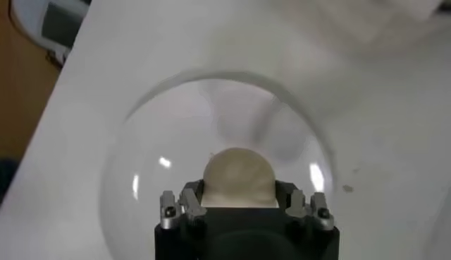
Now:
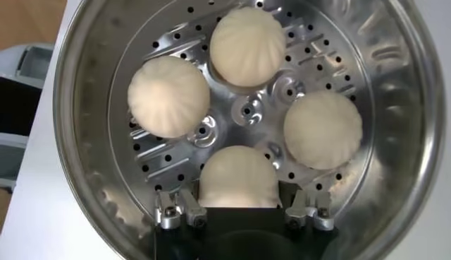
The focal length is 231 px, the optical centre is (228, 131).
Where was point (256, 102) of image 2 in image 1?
out of view
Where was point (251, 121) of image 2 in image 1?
out of view
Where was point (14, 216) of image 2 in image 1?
out of view
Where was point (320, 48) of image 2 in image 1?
out of view
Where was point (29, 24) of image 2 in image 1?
out of view
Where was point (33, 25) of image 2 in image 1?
out of view
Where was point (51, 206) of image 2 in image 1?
out of view
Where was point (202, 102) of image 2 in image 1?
out of view
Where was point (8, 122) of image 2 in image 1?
out of view
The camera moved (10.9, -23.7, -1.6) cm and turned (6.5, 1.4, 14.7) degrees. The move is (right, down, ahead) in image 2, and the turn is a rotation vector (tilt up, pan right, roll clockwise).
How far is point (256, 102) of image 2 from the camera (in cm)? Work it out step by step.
Match in image 1: out of view, so can't triangulate
Estimated depth ≈ 24.4 cm
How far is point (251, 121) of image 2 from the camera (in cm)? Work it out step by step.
Match in image 1: out of view, so can't triangulate
Estimated depth ≈ 24.3 cm
